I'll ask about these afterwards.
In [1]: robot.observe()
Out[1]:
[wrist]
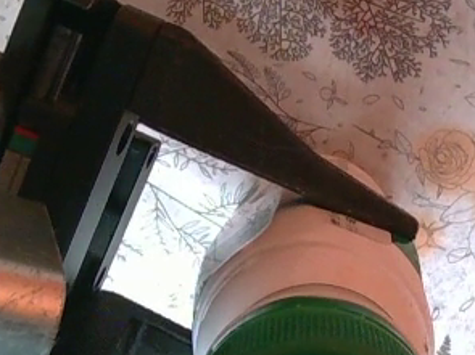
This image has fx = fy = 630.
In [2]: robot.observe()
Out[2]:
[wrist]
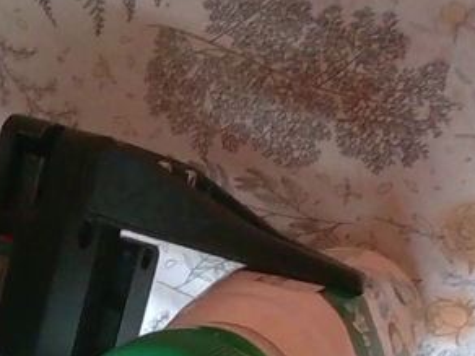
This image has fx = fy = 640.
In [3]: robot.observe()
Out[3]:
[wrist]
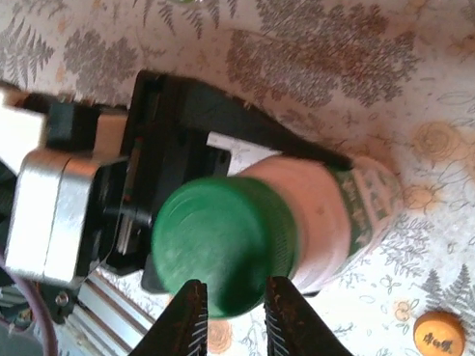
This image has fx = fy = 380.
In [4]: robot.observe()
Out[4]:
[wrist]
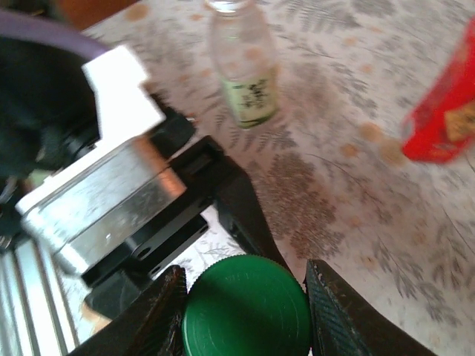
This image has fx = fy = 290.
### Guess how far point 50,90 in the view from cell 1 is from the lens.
13.6 centimetres

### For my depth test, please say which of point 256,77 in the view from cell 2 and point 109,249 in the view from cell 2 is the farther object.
point 256,77 in the view from cell 2

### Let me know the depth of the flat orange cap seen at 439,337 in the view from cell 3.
24.7 centimetres

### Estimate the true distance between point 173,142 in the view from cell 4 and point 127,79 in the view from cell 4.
2.5 centimetres

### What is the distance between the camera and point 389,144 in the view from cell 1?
27.9 centimetres

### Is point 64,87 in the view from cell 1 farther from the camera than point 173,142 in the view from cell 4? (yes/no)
yes

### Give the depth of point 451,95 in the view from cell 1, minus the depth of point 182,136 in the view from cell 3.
9.9 centimetres

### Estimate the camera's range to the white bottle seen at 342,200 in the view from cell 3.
13.9 centimetres

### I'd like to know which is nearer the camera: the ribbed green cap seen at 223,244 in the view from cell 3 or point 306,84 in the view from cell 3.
the ribbed green cap seen at 223,244 in the view from cell 3

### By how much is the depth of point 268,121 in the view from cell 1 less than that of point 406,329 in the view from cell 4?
14.7 centimetres

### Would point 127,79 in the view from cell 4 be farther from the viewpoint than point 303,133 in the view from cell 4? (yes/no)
no

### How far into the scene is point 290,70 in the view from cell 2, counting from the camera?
31.3 centimetres

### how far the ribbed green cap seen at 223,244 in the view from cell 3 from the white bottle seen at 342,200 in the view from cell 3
5.9 centimetres

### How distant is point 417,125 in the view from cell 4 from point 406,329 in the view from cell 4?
21.2 centimetres

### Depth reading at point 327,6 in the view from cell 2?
31.0 centimetres

